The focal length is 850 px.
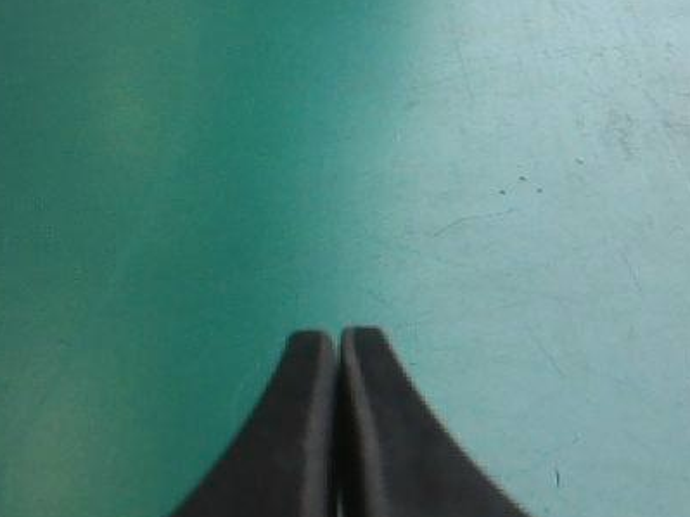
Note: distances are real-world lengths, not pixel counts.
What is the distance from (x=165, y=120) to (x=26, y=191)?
0.078m

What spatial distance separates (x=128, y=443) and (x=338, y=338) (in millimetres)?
85

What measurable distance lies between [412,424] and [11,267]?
1.044ft

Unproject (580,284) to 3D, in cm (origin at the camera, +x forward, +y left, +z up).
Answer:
(34.8, -9.4, -1.0)

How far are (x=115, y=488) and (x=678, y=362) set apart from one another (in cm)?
20.3

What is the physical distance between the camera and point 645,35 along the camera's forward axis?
18.57 inches

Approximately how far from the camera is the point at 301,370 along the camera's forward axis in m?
0.104

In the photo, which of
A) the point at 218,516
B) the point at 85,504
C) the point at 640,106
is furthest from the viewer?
the point at 640,106

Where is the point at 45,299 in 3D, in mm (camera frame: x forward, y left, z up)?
(357, 124, -17)

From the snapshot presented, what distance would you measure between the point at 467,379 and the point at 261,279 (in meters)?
0.095

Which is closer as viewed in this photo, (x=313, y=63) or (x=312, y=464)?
(x=312, y=464)

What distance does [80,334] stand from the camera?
0.344 m

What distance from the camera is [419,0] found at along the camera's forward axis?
0.511 meters

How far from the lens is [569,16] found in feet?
1.602

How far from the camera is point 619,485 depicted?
0.948ft

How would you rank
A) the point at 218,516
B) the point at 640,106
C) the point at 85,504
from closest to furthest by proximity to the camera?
1. the point at 218,516
2. the point at 85,504
3. the point at 640,106

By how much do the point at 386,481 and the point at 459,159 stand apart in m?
0.334

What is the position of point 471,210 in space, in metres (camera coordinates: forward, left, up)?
(0.380, -0.056, 0.022)

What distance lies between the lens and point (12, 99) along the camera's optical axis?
0.458m

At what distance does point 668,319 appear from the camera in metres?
0.334

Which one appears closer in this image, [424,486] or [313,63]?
[424,486]

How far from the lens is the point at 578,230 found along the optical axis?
36.9 cm

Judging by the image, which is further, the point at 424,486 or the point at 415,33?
the point at 415,33
